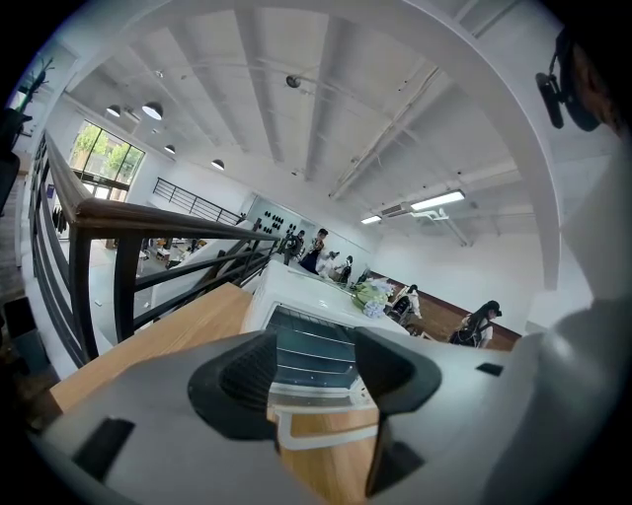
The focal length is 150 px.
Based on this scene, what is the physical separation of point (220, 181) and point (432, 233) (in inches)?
309.74

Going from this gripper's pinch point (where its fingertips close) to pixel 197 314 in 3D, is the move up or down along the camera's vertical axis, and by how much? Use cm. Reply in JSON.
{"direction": "down", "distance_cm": 15.7}

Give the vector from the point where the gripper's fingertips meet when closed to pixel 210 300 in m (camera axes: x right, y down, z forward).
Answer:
(-0.426, 0.139, 0.412)

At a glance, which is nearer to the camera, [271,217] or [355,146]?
[355,146]

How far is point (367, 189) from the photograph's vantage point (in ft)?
13.31

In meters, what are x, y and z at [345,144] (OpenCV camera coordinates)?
(0.718, -2.474, 2.888)

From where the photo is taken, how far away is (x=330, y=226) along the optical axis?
5958 millimetres

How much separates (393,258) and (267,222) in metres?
5.52

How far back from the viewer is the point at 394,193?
11.411 feet

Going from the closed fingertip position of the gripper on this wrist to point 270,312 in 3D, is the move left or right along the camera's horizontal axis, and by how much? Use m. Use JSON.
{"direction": "left", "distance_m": 0.084}

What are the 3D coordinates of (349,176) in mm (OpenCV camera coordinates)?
(945, -2056, 3623)

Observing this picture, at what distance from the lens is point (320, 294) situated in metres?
0.34

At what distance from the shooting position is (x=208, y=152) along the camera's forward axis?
4897mm

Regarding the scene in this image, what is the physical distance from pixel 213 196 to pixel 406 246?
7.67m

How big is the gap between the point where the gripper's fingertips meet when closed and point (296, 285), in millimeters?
220

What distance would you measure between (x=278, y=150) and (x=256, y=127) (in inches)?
44.81

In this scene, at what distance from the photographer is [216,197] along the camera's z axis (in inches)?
212.82

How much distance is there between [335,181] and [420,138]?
3.29 m

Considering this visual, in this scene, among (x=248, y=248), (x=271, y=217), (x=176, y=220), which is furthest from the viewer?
(x=271, y=217)

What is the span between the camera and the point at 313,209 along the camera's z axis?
585.0 centimetres

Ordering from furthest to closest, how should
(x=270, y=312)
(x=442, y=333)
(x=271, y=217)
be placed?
(x=271, y=217) → (x=442, y=333) → (x=270, y=312)

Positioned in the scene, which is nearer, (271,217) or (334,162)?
(334,162)

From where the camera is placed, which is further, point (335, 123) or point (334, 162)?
point (334, 162)

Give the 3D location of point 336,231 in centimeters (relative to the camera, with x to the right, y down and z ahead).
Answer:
(93.1, -90.3, 597.6)

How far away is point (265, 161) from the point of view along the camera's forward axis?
532.3cm

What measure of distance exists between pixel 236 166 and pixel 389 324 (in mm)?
7058

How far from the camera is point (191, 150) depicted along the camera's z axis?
472.3cm
